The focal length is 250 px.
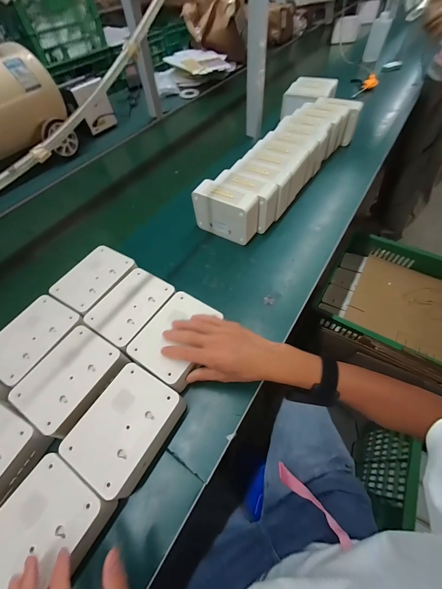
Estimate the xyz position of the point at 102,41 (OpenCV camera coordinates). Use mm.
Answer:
(-645, -1377, 1350)

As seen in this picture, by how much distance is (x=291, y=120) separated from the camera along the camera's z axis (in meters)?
0.67

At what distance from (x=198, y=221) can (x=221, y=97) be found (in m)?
0.84

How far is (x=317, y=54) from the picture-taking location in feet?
4.73

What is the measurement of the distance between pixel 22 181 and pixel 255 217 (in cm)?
74.9

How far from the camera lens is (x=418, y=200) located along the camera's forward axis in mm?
1107

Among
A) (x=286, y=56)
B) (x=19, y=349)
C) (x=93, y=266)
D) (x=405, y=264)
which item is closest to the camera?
(x=19, y=349)

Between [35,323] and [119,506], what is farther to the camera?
[35,323]

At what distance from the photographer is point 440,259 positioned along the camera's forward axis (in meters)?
0.92

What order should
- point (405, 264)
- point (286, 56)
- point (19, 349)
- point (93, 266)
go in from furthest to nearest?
point (286, 56) > point (405, 264) > point (93, 266) > point (19, 349)

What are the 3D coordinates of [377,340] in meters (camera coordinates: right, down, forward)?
(0.433, 0.128, 0.686)

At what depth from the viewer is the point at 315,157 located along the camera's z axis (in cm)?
64.1

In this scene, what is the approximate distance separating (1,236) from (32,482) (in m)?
0.72

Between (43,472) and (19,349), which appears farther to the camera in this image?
(19,349)

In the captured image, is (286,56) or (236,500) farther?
(286,56)

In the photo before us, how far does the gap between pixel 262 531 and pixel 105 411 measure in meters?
0.36

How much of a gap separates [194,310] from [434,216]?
2.04 meters

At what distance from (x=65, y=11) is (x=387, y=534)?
2118 millimetres

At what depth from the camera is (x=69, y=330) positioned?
0.41 metres

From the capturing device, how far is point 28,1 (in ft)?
3.59

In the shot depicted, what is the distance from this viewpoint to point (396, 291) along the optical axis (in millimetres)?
924

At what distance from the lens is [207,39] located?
1.13 meters

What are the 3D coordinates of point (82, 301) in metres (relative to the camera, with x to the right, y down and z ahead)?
(-0.248, 0.013, 0.446)
